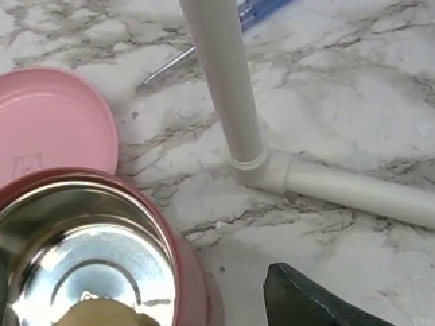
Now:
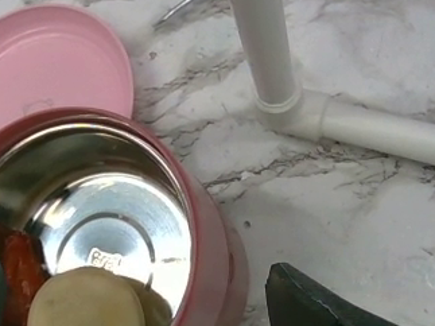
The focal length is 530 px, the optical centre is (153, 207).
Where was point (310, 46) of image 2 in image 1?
[275, 109]
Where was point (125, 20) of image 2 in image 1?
[109, 83]
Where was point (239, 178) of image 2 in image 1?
[213, 227]
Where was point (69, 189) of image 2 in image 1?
[63, 237]
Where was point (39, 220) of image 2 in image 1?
[36, 264]
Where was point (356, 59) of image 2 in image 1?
[316, 122]
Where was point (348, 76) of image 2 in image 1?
[309, 136]
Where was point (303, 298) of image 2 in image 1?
on the gripper
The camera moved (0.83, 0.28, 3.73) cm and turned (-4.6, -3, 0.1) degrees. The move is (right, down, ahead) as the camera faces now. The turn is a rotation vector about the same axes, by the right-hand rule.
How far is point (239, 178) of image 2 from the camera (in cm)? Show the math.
In image 1: (213, 227)
Lens distortion: small
Without the rotation = (213, 227) rotated by (4.6, 3, -0.1) degrees = (241, 184)
Disparity in y = 184 - 178 = 6 px, too small to triangulate
Depth by eye ≈ 39.7 cm
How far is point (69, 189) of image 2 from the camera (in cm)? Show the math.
In image 1: (63, 237)
Lens distortion: small
Without the rotation = (63, 237) rotated by (4.6, 3, -0.1) degrees = (91, 194)
Disparity in x = 91 - 69 = 22 px
Pixels from centre = 91 - 153 = -62 px
Depth = (focal length · move right - pixels from centre · move ahead) / disparity = (530 · 0.83 - (-62) · 3.73) / 22 = (439.9 - (-231.26)) / 22 = 671.16 / 22 = 30.5 cm
